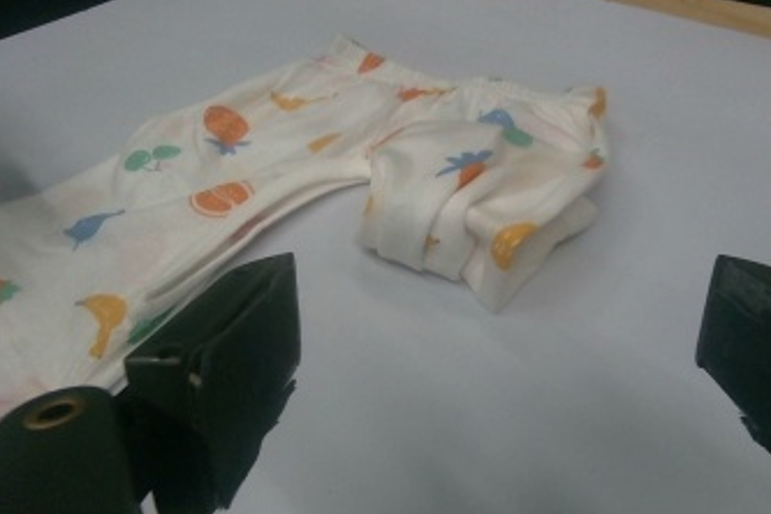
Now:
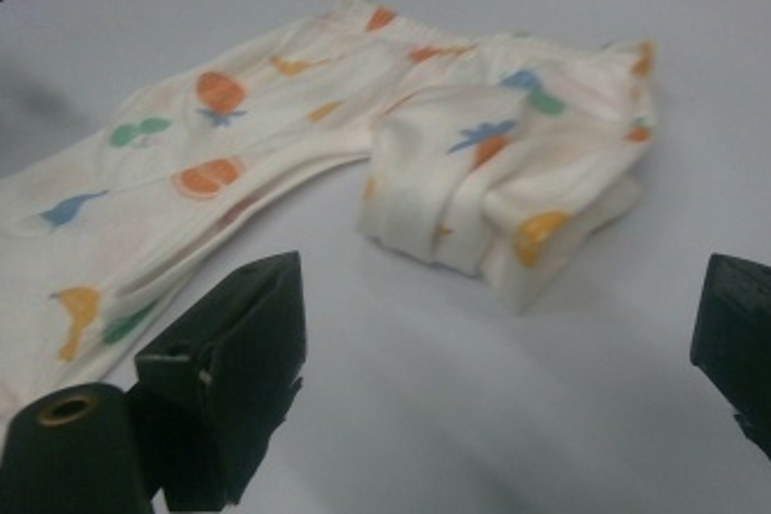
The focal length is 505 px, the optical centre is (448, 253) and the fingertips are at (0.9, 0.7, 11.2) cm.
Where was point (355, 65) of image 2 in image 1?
[349, 103]
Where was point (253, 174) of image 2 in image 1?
[261, 196]
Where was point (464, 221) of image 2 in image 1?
[449, 232]
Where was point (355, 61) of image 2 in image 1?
[349, 99]
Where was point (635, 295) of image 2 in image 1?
[601, 300]
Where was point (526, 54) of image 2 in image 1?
[500, 95]
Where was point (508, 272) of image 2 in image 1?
[487, 274]
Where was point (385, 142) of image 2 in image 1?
[382, 167]
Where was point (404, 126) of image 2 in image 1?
[397, 153]
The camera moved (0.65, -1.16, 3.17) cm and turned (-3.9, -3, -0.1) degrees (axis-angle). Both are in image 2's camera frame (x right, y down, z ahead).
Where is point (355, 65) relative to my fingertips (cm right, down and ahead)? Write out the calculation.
Match in image 1: (349, 103)
Lens distortion: small
Without the rotation = (349, 103) rotated by (3.9, 3, 0.1) degrees = (375, 66)
Shift in x = 375 - 355 = 20 px
Pixels from centre = 375 - 448 = -73 px
Depth = (focal length · move right - pixels from centre · move ahead) / shift = (505 · 0.65 - (-73) · 3.17) / 20 = (328.25 - (-231.41)) / 20 = 559.66 / 20 = 28.0 cm
Right of the camera = (x - centre x) · depth / focal length = (355 - 448) · 28.0 / 505 = -5.2 cm
Down from the camera = (y - centre y) · depth / focal length = (65 - 253) · 28.0 / 505 = -10.4 cm
From the fingertips = (right, down, depth) - fingertips = (-5.2, -10.4, 28.0) - (0.9, 0.7, 11.2) = (-6.1, -11.1, 16.8) cm
Would closing now pinch that exact spot? no
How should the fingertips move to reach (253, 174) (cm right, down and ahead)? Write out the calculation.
Match in image 1: (261, 196)
Lens distortion: small
Without the rotation = (261, 196) rotated by (3.9, 3, 0.1) degrees = (289, 162)
Shift in x = 289 - 253 = 36 px
Pixels from centre = 289 - 448 = -159 px
Depth = (focal length · move right - pixels from centre · move ahead) / shift = (505 · 0.65 - (-159) · 3.17) / 36 = (328.25 - (-504.03)) / 36 = 832.28 / 36 = 23.1 cm
Right of the camera = (x - centre x) · depth / focal length = (253 - 448) · 23.1 / 505 = -8.9 cm
Down from the camera = (y - centre y) · depth / focal length = (174 - 253) · 23.1 / 505 = -3.6 cm
From the fingertips = (right, down, depth) - fingertips = (-8.9, -3.6, 23.1) - (0.9, 0.7, 11.2) = (-9.8, -4.3, 11.9) cm
Would closing now pinch that exact spot? no
